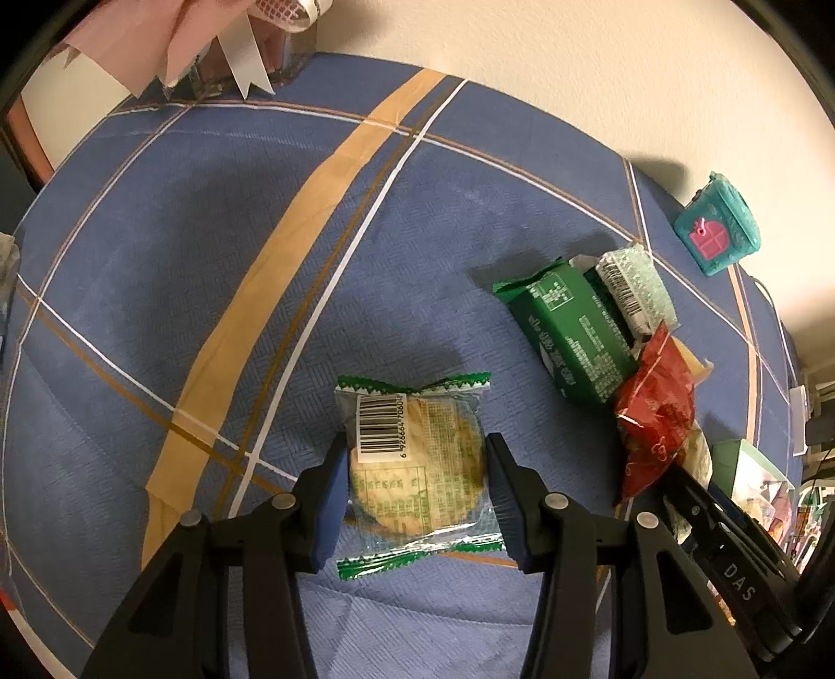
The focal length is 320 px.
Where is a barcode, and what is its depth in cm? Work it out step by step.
Pixel: (381, 416)
Opposite edges: (380, 394), (383, 461)
Apparent size = sqrt((383 - 380)**2 + (461 - 394)**2) = 67 px
Real size ~ 2.2 cm
Depth = focal length * real size / apparent size = 320 * 2.2 / 67 = 10.5 cm
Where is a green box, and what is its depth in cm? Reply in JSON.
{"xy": [578, 340], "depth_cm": 13.5}
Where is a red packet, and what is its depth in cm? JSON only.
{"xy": [653, 409], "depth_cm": 11.5}
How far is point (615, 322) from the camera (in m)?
0.156
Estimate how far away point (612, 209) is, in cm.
20.7
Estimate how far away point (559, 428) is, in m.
0.148
